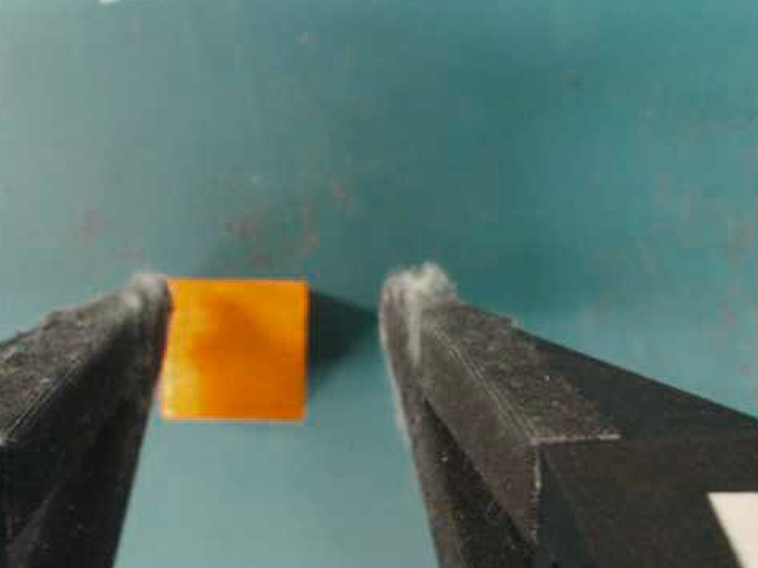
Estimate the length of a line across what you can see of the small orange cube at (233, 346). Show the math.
Real span ≈ 2.4 cm
Edge pixels: (232, 420), (235, 280)
Apparent span = √((235 − 232)² + (420 − 280)²) = 140 px
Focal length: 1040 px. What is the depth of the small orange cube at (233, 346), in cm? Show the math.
Distance = focal length × real span / apparent span = 1040 × 2.4 / 140 = 17.8 cm
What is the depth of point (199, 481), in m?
0.20
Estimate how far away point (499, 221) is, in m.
0.20
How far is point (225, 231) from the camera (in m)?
0.20
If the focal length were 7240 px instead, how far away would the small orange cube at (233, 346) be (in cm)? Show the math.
Distance = focal length × real span / apparent span = 7240 × 2.4 / 140 = 124.1 cm
